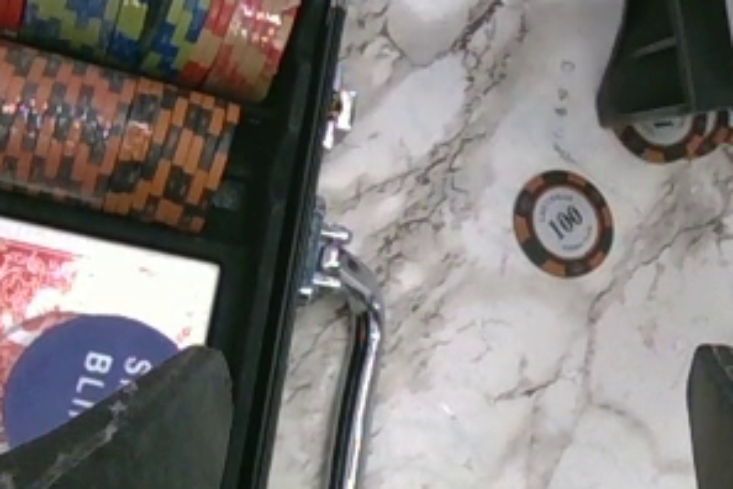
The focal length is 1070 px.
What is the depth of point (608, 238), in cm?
39.6
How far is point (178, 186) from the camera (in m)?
0.29
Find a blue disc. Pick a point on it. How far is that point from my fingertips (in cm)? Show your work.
Where the fingertips would meet: at (463, 370), depth ≈ 14.9 cm
Blue disc: at (95, 351), depth ≈ 27.7 cm
Ahead = object depth − fingertip depth = 27.7 − 14.9 = 12.8 cm
Right of the fingertips ≈ -10.2 cm
Down from the fingertips ≈ 1.2 cm
Total distance = √(ahead² + right² + down²) = √(12.8² + (-10.2)² + 1.2²) = 16.4 cm
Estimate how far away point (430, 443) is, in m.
0.35
